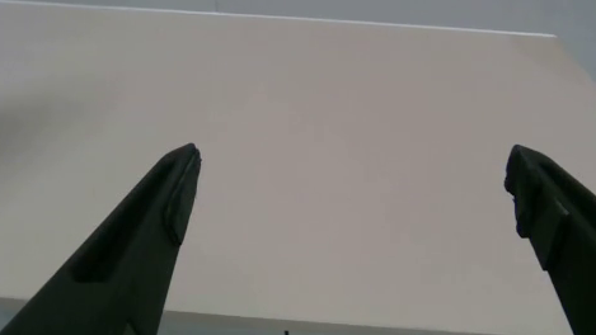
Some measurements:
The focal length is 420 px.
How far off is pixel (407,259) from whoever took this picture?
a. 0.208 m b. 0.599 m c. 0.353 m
c
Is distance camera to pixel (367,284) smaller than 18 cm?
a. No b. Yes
a
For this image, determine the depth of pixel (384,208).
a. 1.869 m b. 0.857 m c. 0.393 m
c
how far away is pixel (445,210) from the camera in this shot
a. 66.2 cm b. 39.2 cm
b
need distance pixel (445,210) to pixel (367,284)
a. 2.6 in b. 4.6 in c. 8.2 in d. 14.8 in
b
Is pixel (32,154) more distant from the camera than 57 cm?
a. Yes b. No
b
